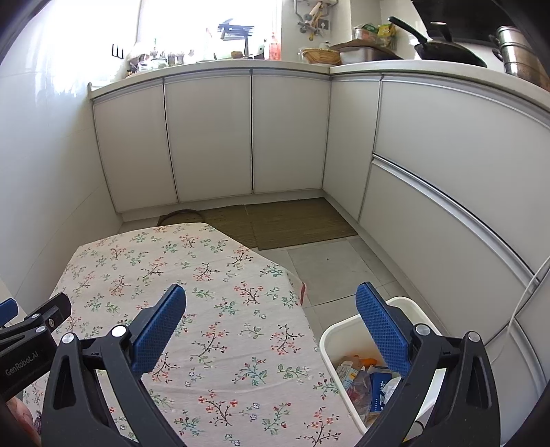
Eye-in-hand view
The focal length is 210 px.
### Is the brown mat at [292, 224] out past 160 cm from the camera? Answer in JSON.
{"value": false}

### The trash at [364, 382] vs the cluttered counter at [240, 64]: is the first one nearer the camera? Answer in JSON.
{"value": true}

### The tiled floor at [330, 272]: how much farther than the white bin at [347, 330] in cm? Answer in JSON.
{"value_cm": 45.3}

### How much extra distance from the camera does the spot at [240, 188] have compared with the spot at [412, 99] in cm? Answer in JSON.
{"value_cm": 63.0}

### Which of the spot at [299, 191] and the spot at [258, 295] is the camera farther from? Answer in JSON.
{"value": "spot at [299, 191]"}

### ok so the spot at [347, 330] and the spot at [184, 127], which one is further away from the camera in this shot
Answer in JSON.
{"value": "spot at [184, 127]"}

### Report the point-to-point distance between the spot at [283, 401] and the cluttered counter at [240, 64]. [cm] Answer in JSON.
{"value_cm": 108.6}

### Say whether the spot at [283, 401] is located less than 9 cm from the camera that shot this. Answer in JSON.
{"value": false}

